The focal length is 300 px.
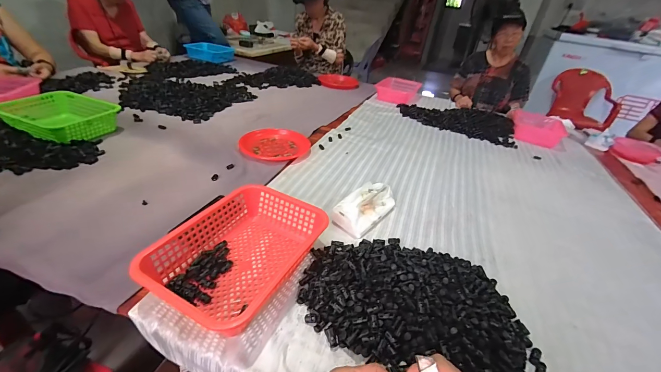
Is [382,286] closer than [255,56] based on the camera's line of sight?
Yes

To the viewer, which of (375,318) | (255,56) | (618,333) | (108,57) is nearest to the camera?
(375,318)

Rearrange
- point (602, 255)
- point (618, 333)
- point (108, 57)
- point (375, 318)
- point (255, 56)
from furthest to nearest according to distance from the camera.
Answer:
1. point (255, 56)
2. point (108, 57)
3. point (602, 255)
4. point (618, 333)
5. point (375, 318)

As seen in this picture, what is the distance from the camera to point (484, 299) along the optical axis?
52.2 cm

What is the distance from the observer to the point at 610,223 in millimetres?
798

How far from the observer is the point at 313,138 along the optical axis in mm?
1044

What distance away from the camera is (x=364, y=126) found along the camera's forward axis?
1208 millimetres

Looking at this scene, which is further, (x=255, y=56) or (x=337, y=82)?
(x=255, y=56)

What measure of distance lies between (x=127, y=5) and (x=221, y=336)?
6.418 feet

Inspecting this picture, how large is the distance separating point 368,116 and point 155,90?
862 millimetres

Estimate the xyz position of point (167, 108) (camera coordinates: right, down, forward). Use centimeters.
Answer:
(-60.4, -28.8, 109.1)

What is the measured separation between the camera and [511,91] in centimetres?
163.3

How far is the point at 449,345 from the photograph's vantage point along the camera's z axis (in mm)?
441

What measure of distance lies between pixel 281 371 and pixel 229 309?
0.13m

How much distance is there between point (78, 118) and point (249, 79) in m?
0.79

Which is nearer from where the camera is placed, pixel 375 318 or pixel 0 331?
pixel 375 318

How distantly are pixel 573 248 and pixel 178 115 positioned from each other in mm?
1256

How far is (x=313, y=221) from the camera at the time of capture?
0.61 meters

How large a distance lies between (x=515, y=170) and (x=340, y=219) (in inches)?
29.03

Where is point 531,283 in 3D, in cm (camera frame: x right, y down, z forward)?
(40.9, 19.9, 60.1)

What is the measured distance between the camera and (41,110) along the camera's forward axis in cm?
91.8

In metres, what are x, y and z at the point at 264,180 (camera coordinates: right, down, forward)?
(-0.179, -0.016, 0.799)

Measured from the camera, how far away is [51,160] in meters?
0.74
